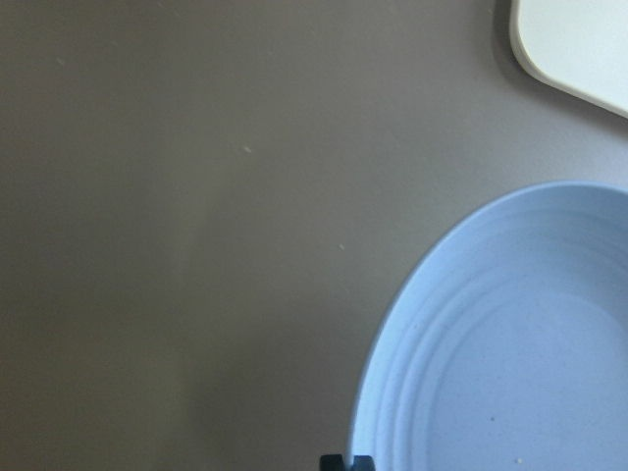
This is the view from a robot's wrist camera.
1. Which is nearer in depth, the spot at pixel (x=321, y=215) or the spot at pixel (x=614, y=37)?
a. the spot at pixel (x=614, y=37)
b. the spot at pixel (x=321, y=215)
b.
2. Out of the spot at pixel (x=614, y=53) and the spot at pixel (x=8, y=270), which is closer in?
a. the spot at pixel (x=8, y=270)
b. the spot at pixel (x=614, y=53)
a.
3. What's the depth to the spot at pixel (x=403, y=438)?
a. 2 inches
b. 1 inch
c. 7 inches
d. 4 inches
c.
